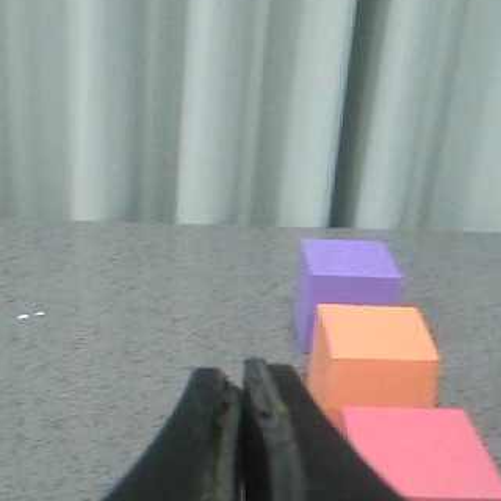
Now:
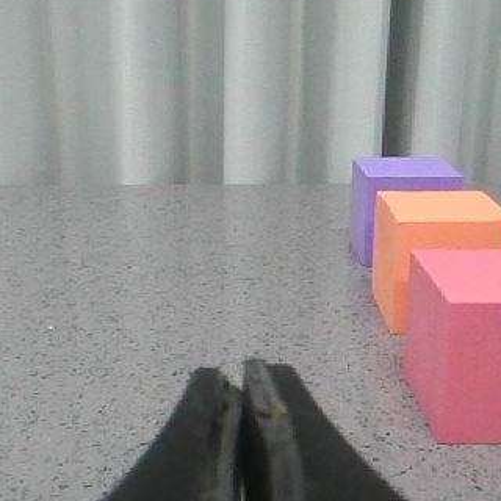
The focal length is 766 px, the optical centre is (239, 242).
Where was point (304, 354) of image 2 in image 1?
hidden
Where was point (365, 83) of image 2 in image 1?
[319, 131]
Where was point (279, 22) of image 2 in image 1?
[237, 66]
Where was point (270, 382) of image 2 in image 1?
on the gripper
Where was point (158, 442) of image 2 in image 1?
on the gripper
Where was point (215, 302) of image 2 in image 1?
[158, 402]
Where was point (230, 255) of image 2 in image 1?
[177, 332]
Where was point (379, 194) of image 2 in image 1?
[319, 307]
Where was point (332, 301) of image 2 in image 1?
hidden
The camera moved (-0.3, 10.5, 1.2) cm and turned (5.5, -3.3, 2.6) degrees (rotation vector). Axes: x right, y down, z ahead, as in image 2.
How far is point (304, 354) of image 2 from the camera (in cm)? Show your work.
Same point in image 1: hidden, so can't triangulate
Estimated depth ~ 37.2 cm
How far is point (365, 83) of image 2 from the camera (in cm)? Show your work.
Same point in image 1: (319, 131)
Lens distortion: small
Corrected for the turn = (319, 131) rotated by (-5.5, 3.3, -2.6) degrees = (359, 200)
Disparity in y = 200 - 83 = 117 px
Pixels from centre = 200 - 242 = -42 px
Depth = (focal length * move down - pixels from centre * move ahead) / disparity = (766 * 10.5 - (-42) * 1.2) / 117 = (8043 - (-50.4)) / 117 = 8093.4 / 117 = 69.2 cm
